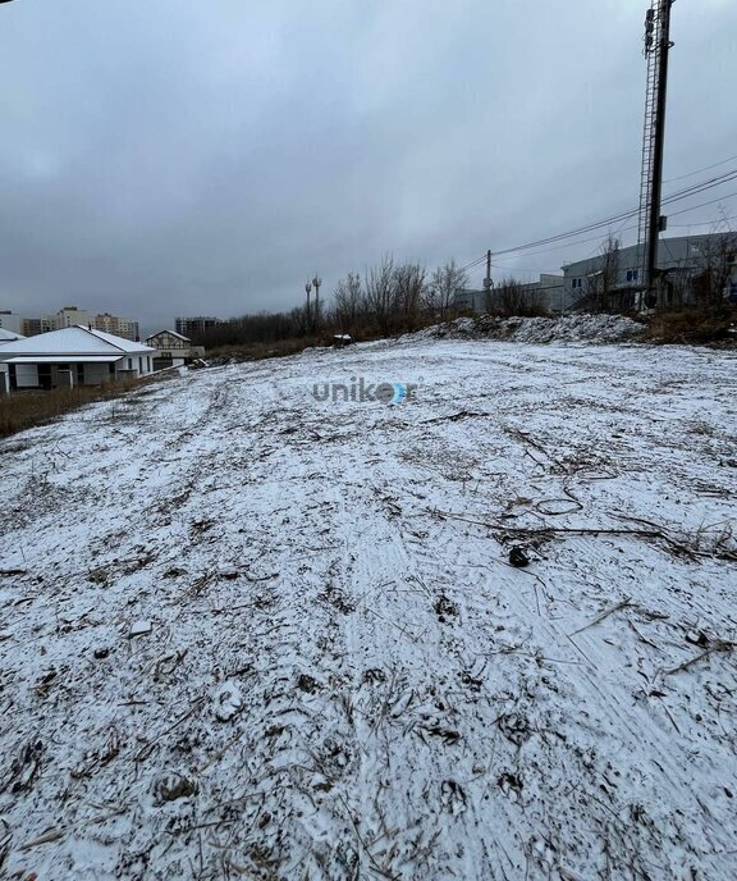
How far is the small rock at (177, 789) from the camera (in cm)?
135.6
